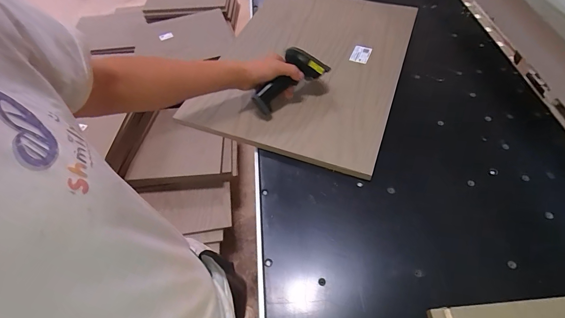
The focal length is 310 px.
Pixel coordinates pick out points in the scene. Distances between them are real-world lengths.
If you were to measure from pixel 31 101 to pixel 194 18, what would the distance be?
4.916ft

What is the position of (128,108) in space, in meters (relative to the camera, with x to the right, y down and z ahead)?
(-0.246, -0.080, 0.495)

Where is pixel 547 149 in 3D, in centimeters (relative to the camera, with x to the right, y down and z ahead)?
(47.9, -1.7, 56.2)

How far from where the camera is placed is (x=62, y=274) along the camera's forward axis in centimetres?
22.1

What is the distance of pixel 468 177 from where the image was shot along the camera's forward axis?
0.542 metres

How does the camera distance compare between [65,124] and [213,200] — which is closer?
[65,124]

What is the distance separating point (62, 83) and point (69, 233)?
157mm

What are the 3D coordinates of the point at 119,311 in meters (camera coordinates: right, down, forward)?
(-0.139, 0.130, 0.264)

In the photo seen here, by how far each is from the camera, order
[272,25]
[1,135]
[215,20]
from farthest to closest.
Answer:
[215,20] > [272,25] > [1,135]

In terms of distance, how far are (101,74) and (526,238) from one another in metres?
0.670

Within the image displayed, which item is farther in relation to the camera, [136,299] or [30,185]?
[136,299]

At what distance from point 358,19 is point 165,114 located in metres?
0.994

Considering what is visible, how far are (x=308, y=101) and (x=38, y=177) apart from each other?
50.6 cm

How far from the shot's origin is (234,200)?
62.40 inches

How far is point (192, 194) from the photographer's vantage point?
4.149 feet

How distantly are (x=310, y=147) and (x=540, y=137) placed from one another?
1.401 feet

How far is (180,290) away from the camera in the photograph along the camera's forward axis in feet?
1.177

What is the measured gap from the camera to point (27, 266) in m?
0.202

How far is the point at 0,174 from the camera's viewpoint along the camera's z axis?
0.197 metres

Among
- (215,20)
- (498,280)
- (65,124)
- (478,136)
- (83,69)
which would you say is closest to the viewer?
(65,124)

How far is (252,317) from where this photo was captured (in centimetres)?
118.1

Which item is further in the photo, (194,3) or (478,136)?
(194,3)

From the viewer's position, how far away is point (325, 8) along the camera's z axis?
878 mm
